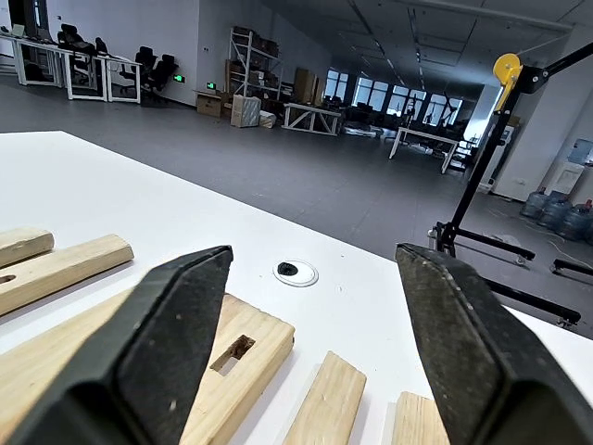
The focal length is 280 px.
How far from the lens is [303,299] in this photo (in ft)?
1.055

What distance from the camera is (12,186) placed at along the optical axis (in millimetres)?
410

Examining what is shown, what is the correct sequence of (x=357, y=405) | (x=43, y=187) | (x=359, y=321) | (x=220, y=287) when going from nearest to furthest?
(x=220, y=287)
(x=357, y=405)
(x=359, y=321)
(x=43, y=187)

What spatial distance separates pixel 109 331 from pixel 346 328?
0.266 m

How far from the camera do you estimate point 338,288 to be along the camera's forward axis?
1.157ft

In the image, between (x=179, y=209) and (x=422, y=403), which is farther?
(x=179, y=209)

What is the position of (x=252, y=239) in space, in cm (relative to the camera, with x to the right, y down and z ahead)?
(-7.8, 0.5, 41.8)

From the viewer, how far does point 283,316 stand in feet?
0.954

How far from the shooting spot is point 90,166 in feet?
1.780

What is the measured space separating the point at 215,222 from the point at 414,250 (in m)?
0.393

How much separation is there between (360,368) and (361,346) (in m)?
0.027

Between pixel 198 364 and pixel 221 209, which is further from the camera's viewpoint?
pixel 221 209

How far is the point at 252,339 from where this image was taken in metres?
0.223

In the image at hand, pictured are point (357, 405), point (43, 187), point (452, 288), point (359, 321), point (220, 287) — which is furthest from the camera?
point (43, 187)

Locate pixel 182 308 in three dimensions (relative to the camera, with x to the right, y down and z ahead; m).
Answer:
(-0.029, 0.017, 0.067)

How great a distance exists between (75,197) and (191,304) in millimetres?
476

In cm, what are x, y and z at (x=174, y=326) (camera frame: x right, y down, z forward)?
(-2.9, 2.0, 6.3)

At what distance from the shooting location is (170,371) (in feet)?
0.204

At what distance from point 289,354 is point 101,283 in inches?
7.88

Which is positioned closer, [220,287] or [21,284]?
[220,287]

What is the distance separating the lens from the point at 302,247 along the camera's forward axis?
427 mm

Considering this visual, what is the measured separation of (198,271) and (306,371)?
197 mm

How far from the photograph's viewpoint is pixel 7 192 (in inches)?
15.54
